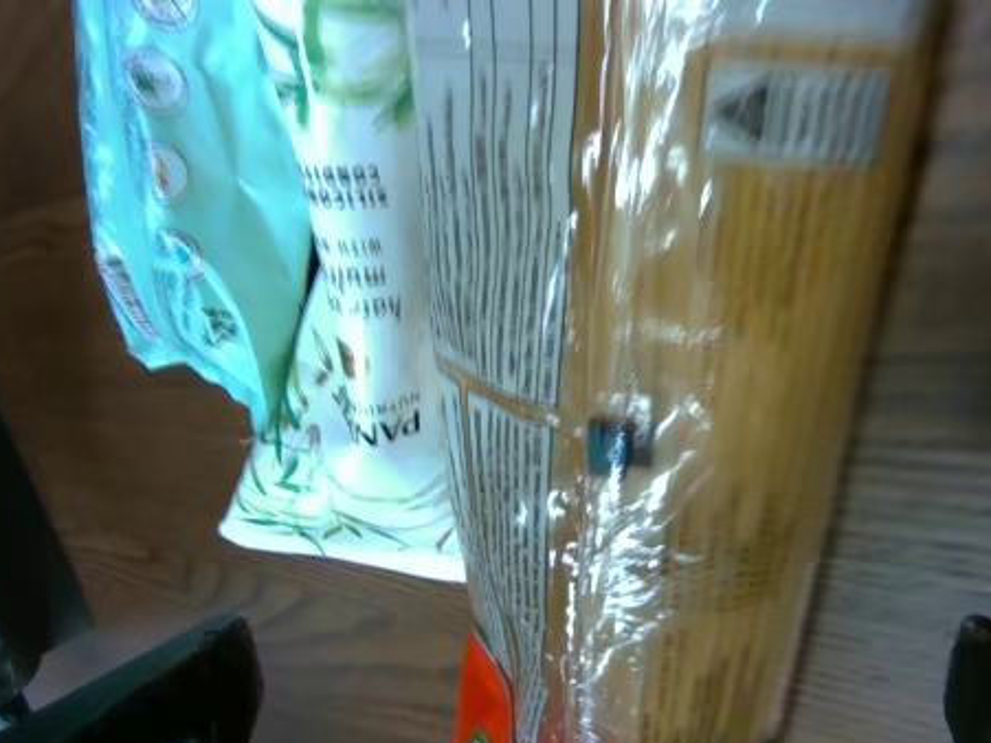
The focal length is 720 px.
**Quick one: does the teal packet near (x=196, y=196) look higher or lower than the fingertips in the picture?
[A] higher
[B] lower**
[A]

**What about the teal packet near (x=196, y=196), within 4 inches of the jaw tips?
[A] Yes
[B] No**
[B]

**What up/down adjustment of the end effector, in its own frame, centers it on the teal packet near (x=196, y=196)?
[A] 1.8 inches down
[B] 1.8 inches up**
[B]

